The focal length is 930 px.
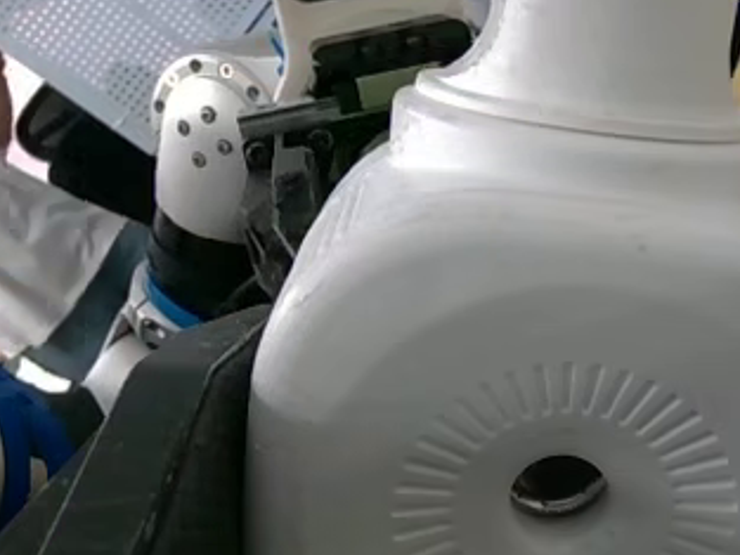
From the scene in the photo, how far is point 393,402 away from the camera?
0.078 meters

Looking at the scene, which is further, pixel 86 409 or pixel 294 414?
pixel 86 409

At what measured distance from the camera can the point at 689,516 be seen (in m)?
0.078

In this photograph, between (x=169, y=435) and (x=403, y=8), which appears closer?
(x=169, y=435)

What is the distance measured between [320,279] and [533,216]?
0.73 inches

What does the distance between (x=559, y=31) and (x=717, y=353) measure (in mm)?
31

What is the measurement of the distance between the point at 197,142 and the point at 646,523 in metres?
0.263

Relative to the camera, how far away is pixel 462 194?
0.078m

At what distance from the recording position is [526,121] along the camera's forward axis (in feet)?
0.258

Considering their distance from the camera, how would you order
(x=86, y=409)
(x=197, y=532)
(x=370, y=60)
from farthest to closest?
(x=86, y=409) > (x=370, y=60) > (x=197, y=532)

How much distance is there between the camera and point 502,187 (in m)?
0.078

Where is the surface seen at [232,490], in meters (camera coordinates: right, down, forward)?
(-0.012, 0.018, 0.083)

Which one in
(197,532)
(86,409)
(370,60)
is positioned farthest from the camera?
(86,409)

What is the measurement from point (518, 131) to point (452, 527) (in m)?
0.035

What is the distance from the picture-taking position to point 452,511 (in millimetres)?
81

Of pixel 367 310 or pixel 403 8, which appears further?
pixel 403 8

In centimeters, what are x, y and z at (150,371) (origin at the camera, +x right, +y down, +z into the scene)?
(-1.9, 0.8, 8.3)

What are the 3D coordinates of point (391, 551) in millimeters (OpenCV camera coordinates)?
(2, 24, 81)

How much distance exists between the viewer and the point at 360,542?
8.1 centimetres

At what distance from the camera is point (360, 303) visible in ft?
0.250

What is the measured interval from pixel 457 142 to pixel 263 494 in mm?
35

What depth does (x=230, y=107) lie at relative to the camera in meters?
0.315
